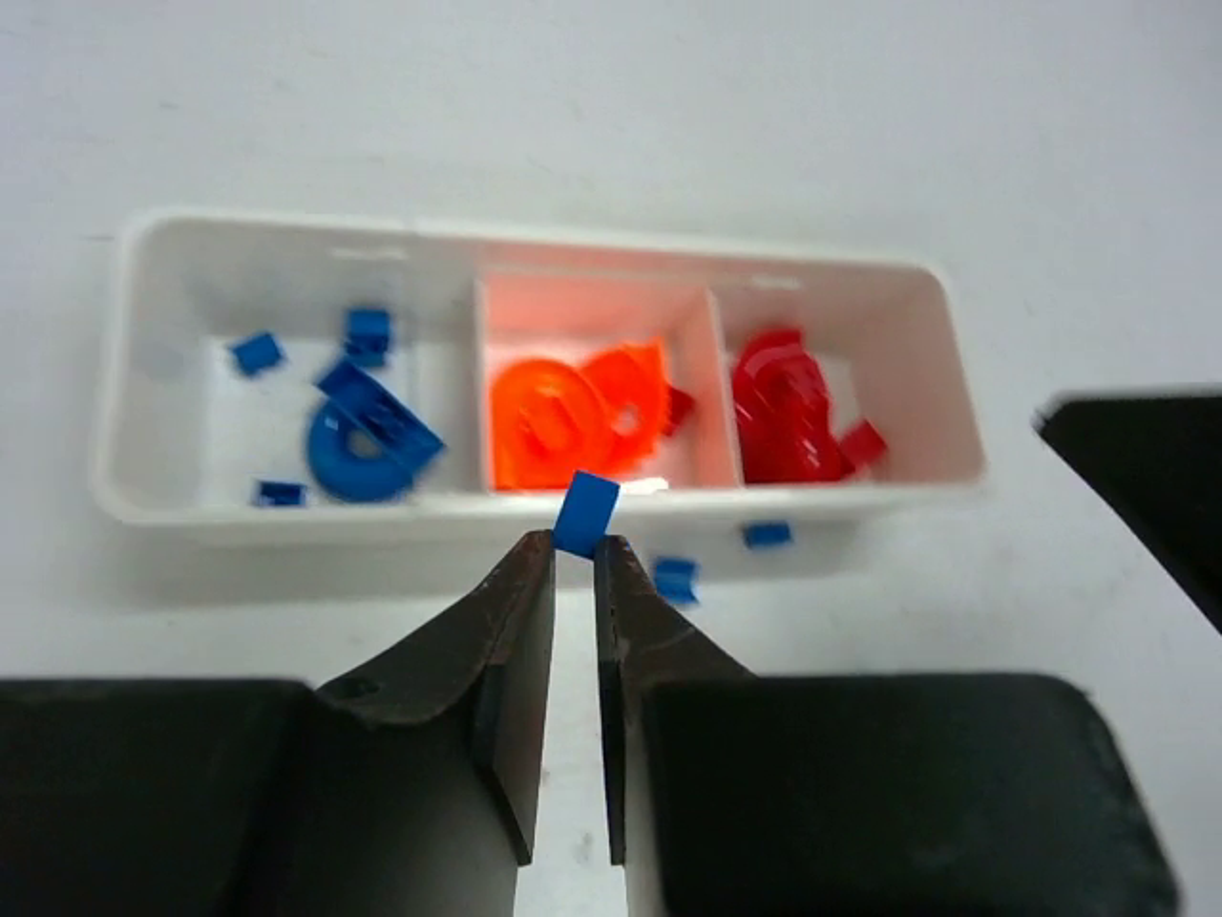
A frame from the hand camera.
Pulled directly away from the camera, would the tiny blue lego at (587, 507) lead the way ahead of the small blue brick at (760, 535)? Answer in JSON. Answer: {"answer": "no"}
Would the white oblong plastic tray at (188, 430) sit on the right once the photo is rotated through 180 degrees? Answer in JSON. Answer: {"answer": "yes"}
